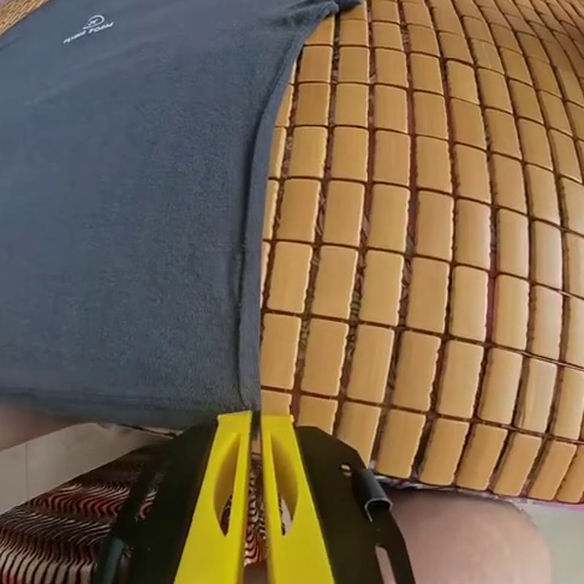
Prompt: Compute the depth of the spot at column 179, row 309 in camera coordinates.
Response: Approximately 17.7 centimetres.

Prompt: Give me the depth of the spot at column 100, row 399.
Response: Approximately 17.4 centimetres.

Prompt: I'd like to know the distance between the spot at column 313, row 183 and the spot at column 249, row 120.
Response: Approximately 5.8 centimetres.

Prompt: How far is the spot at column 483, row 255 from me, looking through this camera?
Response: Approximately 16.9 centimetres.

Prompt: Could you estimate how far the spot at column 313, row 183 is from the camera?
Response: Approximately 18.9 centimetres.

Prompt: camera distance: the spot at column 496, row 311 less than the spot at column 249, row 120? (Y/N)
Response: Y.

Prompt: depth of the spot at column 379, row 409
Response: Approximately 15.7 centimetres.

